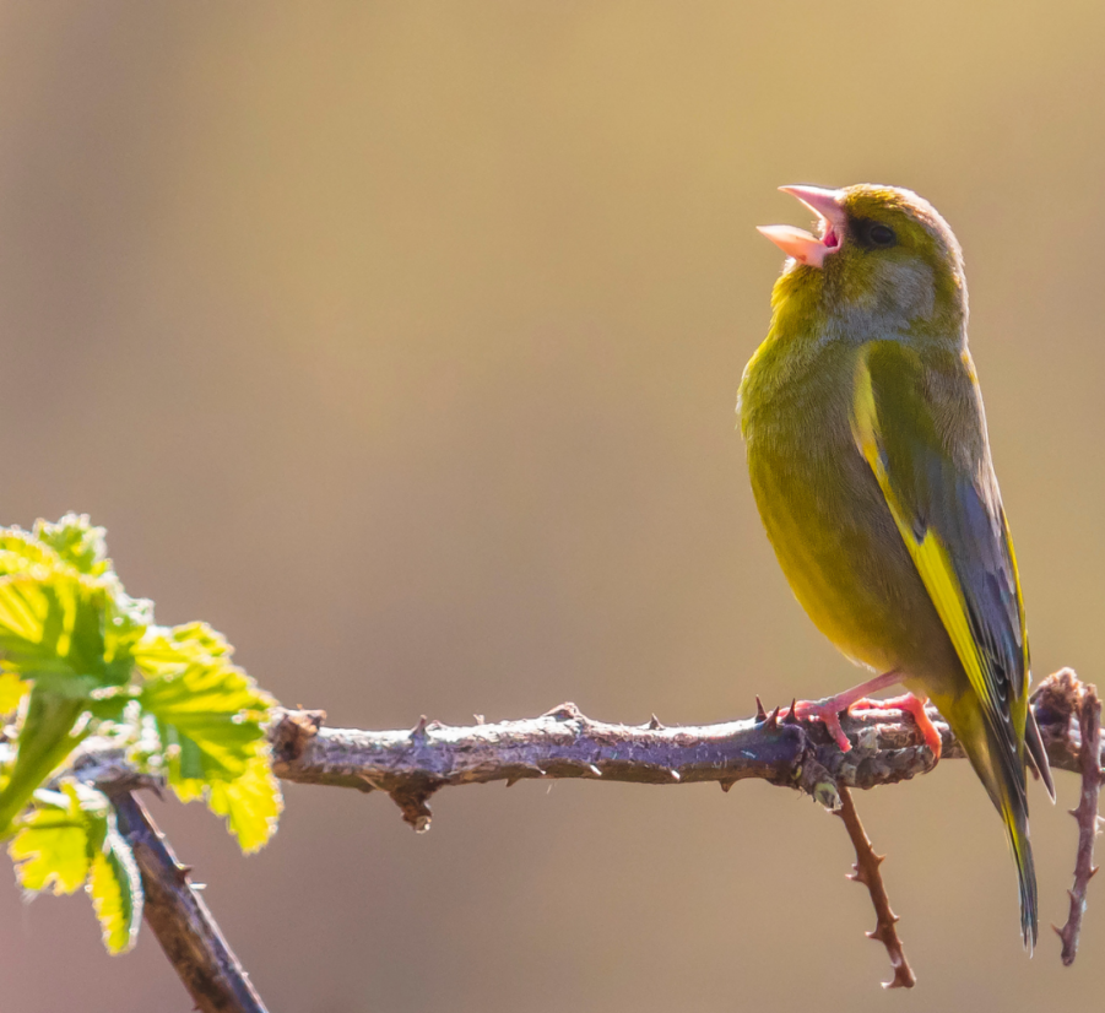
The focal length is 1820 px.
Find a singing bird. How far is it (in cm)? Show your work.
Pixel: (890, 485)
Opposite edges: (817, 190), (1025, 944)
Size in the image = sqrt((1025 - 817)^2 + (944 - 190)^2) = 782 px
Real size: about 15.0 cm
Depth = focal length * real size / size in the image = 1820 * 15.0 / 782 = 34.9 cm
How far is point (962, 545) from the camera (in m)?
0.351
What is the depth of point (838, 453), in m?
0.344
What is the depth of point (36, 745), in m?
0.160
